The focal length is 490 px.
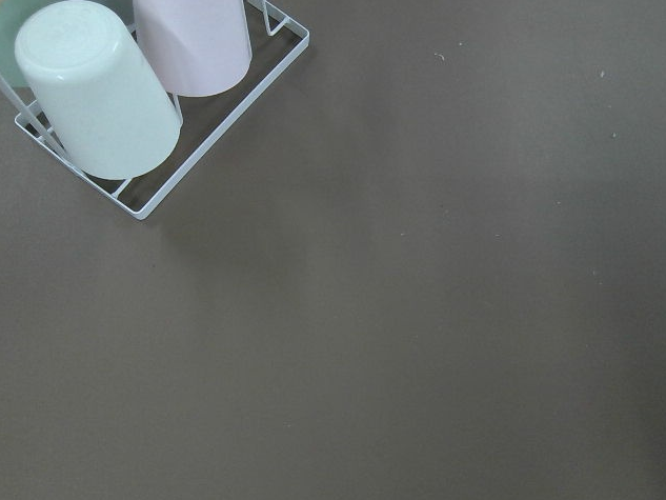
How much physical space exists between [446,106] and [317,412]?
0.292 m

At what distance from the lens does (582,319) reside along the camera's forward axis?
407 millimetres

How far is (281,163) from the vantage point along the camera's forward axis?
1.370 ft

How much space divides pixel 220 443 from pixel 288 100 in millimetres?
288

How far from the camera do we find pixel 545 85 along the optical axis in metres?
0.472

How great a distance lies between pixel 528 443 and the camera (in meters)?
0.373

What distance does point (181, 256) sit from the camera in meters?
0.385

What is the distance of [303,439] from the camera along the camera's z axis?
0.356 meters

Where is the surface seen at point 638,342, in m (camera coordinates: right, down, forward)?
(0.255, 0.077, 0.407)

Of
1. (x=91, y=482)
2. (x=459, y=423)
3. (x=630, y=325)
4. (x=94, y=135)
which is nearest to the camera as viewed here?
(x=94, y=135)

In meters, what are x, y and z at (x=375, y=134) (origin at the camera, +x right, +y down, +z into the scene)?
(0.037, -0.103, 0.436)

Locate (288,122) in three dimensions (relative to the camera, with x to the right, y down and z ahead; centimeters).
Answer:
(-3.9, -11.2, 43.0)

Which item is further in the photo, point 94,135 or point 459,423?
point 459,423

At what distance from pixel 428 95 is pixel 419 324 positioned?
21.4 cm

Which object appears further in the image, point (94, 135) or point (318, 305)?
point (318, 305)

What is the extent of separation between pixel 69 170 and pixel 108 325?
0.430 ft

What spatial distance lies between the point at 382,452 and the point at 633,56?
0.459m

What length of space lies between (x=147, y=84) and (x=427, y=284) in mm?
251

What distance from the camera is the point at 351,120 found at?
17.22 inches

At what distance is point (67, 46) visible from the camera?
250mm

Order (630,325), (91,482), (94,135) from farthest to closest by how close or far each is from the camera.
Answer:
(630,325), (91,482), (94,135)

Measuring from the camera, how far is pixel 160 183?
1.311ft

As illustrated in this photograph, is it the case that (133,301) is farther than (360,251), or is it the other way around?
(360,251)
